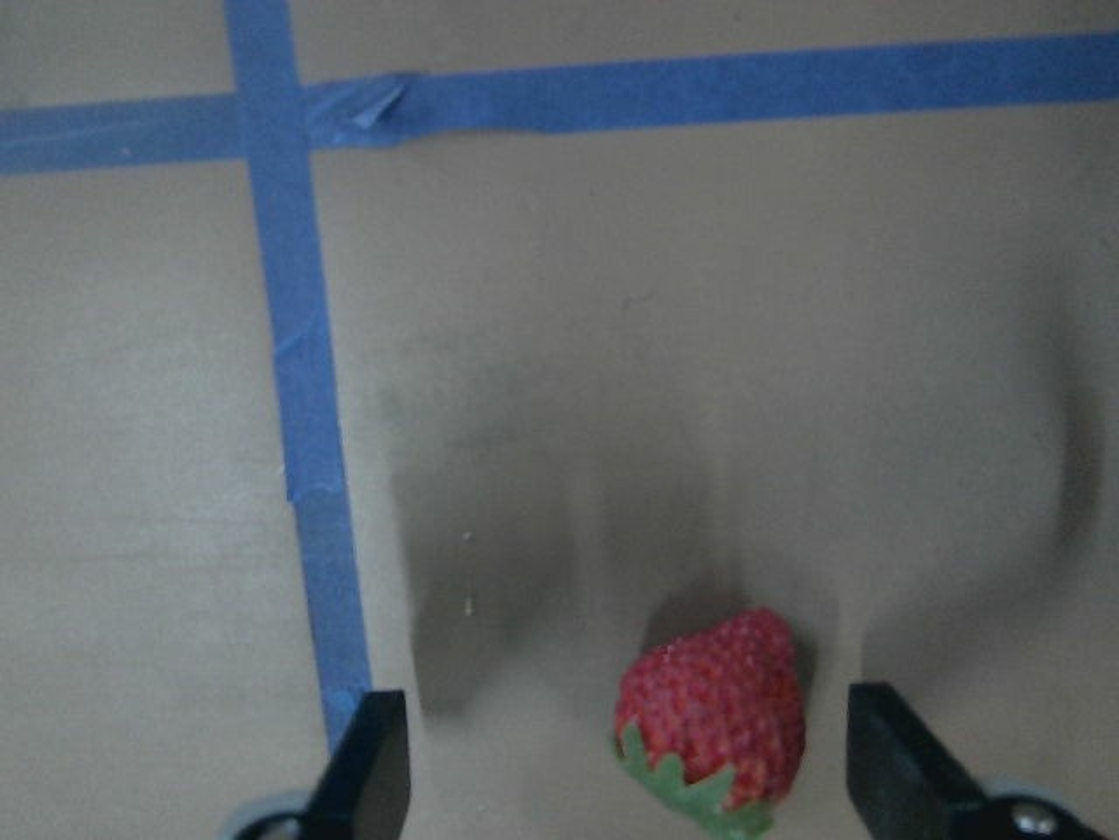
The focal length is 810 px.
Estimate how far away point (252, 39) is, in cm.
12.6
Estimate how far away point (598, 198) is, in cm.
13.1
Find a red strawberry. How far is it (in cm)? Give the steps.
Location: (708, 716)
Edges: (618, 743), (803, 715)
Apparent span = sqrt((803 - 618)^2 + (743 - 715)^2) = 187 px
Real span ≈ 3.1 cm
Depth = focal length * real span / apparent span = 810 * 3.1 / 187 = 13.4 cm
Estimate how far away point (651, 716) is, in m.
0.131
